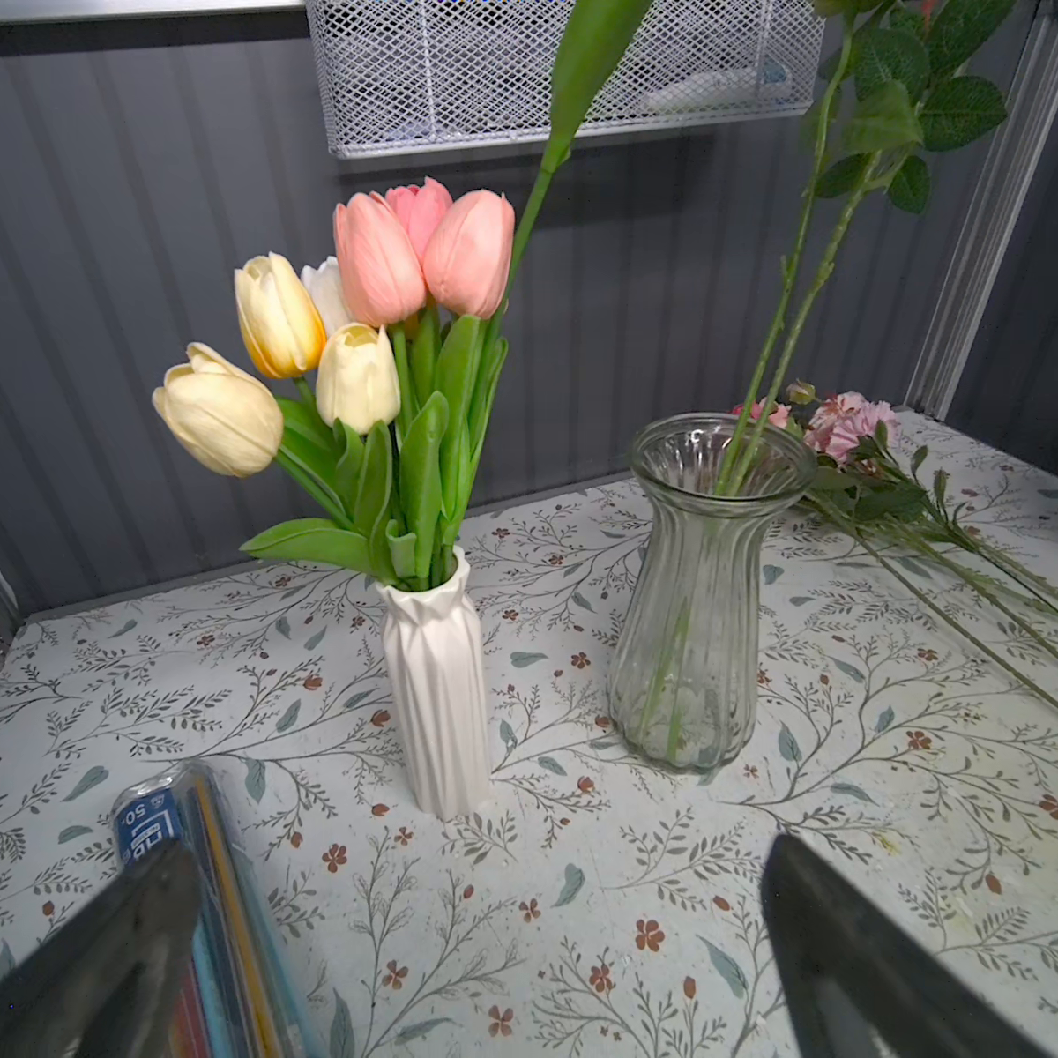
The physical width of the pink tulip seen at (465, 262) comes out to 0.032 meters.
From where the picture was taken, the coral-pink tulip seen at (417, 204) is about 0.238 meters away.
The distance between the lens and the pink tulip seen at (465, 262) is 0.224 meters.
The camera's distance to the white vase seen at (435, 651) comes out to 0.318 meters.
